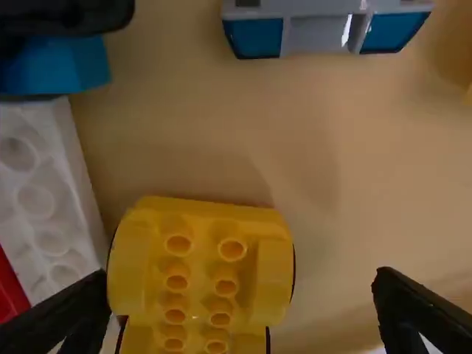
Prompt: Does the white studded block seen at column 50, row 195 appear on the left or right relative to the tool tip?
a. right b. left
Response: b.

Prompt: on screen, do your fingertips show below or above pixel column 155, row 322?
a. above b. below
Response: a.

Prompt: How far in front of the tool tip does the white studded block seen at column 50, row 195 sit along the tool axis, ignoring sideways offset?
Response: 1.2 cm

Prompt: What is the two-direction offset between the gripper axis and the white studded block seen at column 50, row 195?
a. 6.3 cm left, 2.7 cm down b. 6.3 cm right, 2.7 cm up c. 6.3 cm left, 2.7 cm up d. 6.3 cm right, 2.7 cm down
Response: c.

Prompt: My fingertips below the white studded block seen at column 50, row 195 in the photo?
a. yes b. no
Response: a.

